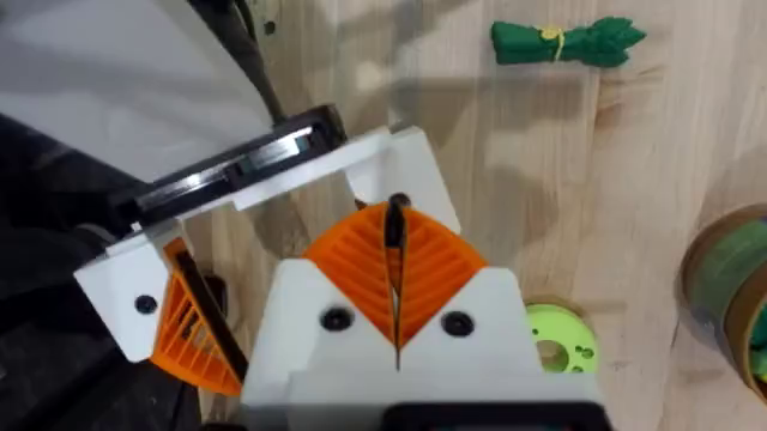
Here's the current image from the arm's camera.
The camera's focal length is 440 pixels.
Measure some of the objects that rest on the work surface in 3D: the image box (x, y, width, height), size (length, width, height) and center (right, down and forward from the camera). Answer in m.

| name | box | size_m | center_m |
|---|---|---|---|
| green asparagus bundle | [490, 17, 156, 51] | [0.100, 0.030, 0.028] | [0.130, -0.126, 0.316] |

